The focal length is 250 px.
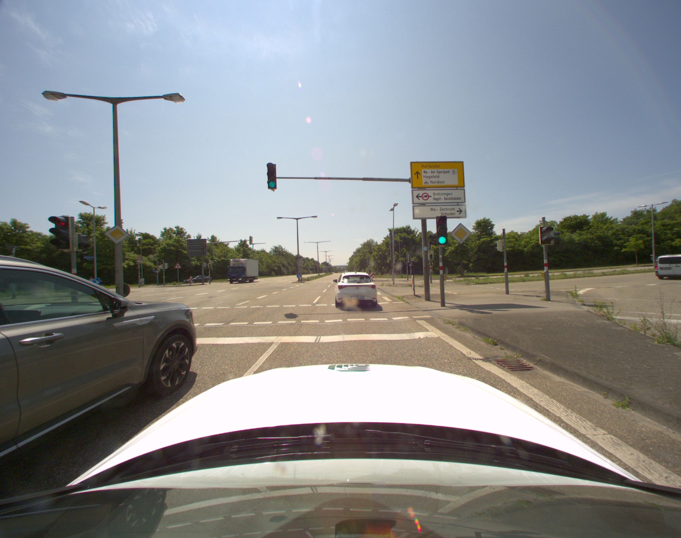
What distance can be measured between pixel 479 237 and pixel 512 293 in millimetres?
40559

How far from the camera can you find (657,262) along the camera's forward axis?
1939 centimetres

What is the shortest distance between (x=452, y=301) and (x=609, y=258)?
62387 mm

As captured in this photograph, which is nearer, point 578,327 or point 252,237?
point 578,327

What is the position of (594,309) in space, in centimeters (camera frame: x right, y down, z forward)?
(751, 126, 769)

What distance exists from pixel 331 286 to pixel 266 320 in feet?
52.7

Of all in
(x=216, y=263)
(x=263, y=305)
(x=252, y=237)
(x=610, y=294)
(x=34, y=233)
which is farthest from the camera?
(x=216, y=263)

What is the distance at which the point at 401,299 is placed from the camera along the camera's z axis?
1261 cm

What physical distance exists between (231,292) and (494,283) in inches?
858

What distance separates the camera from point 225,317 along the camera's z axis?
8612 mm

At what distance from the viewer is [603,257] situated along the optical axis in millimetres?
51682

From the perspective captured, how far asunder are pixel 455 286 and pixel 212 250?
55.6 meters

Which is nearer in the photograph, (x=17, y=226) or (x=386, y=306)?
(x=386, y=306)

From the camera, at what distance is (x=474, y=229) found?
52.1 meters

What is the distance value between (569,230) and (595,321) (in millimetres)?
68623

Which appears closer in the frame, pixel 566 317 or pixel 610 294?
pixel 566 317

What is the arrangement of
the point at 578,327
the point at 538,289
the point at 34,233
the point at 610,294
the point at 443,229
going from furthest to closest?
the point at 34,233, the point at 538,289, the point at 610,294, the point at 443,229, the point at 578,327

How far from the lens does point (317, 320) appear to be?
7770 millimetres

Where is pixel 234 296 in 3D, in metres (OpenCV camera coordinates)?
(-6.91, 1.79, 15.89)

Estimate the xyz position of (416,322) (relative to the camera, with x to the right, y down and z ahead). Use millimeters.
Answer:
(1997, 1509, 7110)

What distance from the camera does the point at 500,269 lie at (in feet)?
167

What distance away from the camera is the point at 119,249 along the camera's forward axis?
42.0 meters

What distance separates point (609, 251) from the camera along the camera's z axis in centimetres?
5115
